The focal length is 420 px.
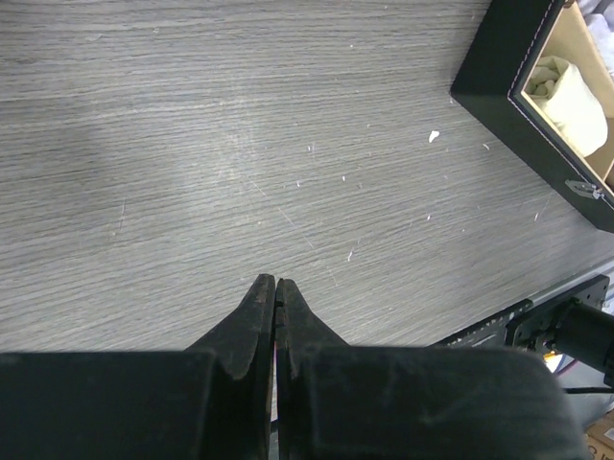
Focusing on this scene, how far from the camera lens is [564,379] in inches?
23.07

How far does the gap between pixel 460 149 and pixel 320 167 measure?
130mm

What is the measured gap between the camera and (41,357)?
3.2 cm

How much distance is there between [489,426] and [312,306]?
0.851 ft

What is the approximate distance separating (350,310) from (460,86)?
0.177 metres

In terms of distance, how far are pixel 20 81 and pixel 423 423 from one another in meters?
0.194

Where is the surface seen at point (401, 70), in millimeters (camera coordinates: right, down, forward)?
(60, -102, 269)

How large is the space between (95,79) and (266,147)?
0.301 feet

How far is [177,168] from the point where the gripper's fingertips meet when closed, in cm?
9.3

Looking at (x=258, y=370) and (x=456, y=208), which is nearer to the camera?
(x=258, y=370)

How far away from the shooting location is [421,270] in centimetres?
34.3

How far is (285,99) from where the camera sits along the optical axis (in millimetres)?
229

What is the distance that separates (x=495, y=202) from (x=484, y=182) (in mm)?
30

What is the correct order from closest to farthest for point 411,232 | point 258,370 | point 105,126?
1. point 258,370
2. point 105,126
3. point 411,232

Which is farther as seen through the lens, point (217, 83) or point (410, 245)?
point (410, 245)

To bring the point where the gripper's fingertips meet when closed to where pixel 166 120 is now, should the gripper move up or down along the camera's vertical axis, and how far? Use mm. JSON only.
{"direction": "up", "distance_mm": 72}

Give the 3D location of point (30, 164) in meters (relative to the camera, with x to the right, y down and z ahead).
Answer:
(-0.119, -0.028, 0.169)

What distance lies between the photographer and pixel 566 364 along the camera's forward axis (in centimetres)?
57.3

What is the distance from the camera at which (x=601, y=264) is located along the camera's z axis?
548 mm

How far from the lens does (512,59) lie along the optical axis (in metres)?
0.269

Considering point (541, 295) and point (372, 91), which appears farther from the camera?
point (541, 295)

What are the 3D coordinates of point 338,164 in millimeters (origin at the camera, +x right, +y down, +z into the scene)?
(19, -41, 263)

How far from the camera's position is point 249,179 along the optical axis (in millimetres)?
231

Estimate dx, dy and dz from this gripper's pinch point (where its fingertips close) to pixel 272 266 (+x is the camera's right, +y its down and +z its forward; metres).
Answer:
(-0.009, 0.004, 0.110)

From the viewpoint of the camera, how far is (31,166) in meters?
0.170

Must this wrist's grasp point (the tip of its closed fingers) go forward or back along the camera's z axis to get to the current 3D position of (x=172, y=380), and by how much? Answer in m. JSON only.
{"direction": "back", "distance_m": 0.117}

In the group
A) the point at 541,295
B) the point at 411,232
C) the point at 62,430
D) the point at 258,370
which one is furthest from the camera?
the point at 541,295
